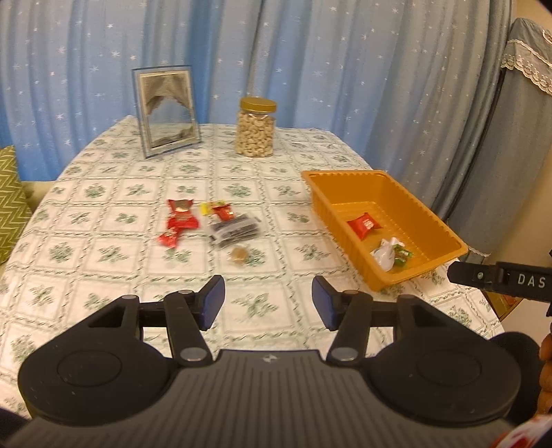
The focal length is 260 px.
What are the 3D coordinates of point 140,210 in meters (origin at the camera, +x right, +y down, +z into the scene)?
(-0.226, -0.014, 0.414)

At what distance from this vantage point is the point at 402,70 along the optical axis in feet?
2.69

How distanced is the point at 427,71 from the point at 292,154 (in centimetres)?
83.8

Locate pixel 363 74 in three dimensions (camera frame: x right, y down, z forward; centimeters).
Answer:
(38.2, -58.5, 88.4)

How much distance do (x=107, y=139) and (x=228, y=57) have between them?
457 millimetres

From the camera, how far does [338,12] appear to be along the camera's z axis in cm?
66.1

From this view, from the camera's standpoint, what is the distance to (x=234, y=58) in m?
0.71

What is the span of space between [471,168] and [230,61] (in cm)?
128.4

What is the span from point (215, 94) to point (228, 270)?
2.191 feet

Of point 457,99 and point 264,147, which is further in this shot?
point 457,99

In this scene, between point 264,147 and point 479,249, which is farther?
point 479,249

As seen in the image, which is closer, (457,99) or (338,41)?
(338,41)

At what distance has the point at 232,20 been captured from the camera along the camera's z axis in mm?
621

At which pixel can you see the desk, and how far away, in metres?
(104, 276), 0.293 metres

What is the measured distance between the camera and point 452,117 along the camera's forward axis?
1.01 meters

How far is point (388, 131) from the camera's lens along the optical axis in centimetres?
98.1

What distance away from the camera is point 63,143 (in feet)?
2.48

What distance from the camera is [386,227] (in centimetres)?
47.3
